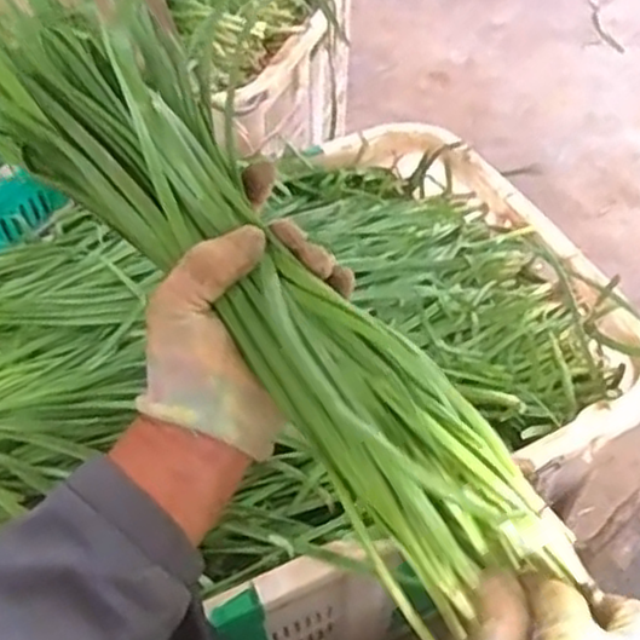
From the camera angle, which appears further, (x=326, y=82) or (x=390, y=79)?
(x=390, y=79)

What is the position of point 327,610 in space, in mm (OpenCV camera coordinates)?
(6, 260, 744)

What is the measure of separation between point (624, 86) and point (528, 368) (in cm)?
112.5

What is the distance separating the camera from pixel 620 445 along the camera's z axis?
1.136m

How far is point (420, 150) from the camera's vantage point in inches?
40.30

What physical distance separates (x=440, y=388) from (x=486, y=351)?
38.0cm

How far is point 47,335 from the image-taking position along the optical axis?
2.489ft

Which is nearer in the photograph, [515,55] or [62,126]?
[62,126]

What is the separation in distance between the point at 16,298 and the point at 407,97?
1.146m

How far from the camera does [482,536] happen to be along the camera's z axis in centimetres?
43.0

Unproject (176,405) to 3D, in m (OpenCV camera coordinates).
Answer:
(-0.072, 0.043, 0.427)

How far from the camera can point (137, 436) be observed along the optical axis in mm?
436

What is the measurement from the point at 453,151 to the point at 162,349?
2.084ft

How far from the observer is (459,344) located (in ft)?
2.616

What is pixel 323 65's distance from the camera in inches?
51.27

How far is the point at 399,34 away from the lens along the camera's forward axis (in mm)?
1857

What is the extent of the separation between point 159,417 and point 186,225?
10.1 centimetres

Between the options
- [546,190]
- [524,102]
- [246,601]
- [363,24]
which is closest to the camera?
[246,601]

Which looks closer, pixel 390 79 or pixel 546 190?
pixel 546 190

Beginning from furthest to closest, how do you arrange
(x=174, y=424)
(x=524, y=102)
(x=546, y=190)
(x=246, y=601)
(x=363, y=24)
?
(x=363, y=24)
(x=524, y=102)
(x=546, y=190)
(x=246, y=601)
(x=174, y=424)

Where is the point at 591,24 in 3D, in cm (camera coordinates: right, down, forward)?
(59.9, -65.1, 188.1)

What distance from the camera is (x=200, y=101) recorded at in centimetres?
47.7

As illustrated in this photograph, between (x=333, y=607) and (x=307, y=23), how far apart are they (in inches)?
31.39
